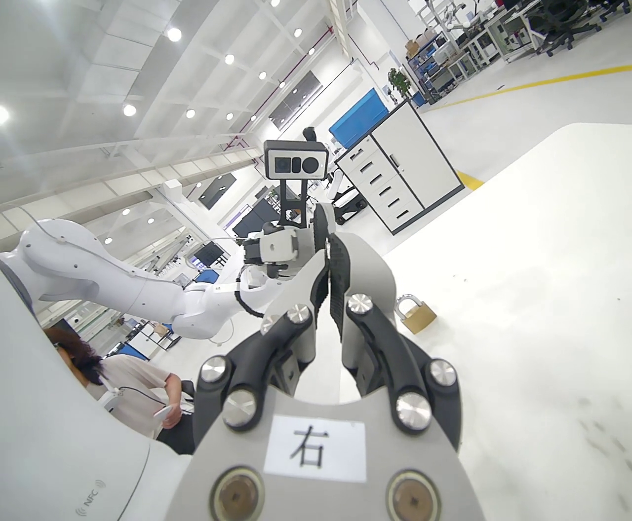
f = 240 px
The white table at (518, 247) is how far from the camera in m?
The white table at (518, 247) is at a depth of 0.31 m.
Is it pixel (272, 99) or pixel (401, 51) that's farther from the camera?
Of the two, pixel (272, 99) and pixel (401, 51), the farther is pixel (272, 99).
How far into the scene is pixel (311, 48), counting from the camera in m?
Along the camera's viewing axis, pixel (311, 48) is 5.45 m out.
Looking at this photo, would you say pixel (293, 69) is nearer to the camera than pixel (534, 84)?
No.
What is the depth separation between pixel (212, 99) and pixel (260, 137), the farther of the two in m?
The difference in camera distance, pixel (260, 137) minus pixel (212, 99), is 1.31 m.
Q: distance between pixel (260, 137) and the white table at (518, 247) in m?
A string stretched from pixel (260, 137) to the white table at (518, 247) would measure 6.56 m.
